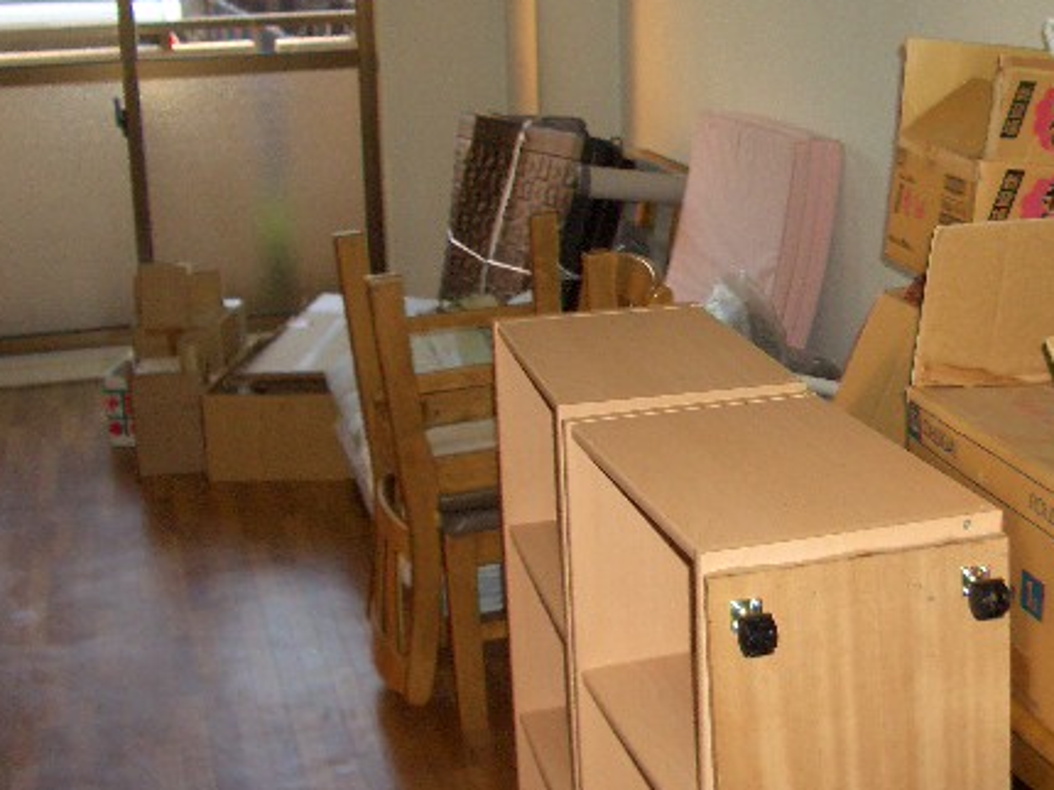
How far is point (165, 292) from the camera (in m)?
4.36
